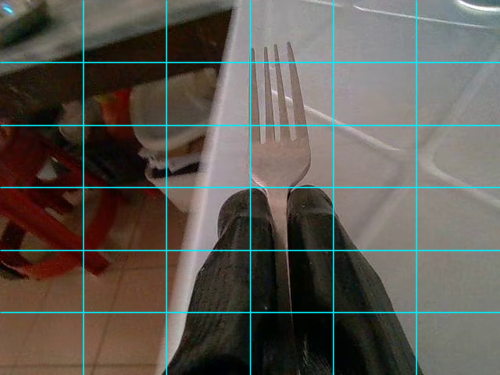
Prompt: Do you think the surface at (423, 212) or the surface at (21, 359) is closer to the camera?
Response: the surface at (423, 212)

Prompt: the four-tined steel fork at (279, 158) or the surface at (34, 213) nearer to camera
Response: the four-tined steel fork at (279, 158)

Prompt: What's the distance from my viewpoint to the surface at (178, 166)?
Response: around 88.3 centimeters

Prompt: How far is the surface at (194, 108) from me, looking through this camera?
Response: around 93.1 centimeters

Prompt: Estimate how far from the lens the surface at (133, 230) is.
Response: around 108.8 centimeters

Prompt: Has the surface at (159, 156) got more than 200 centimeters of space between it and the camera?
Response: no

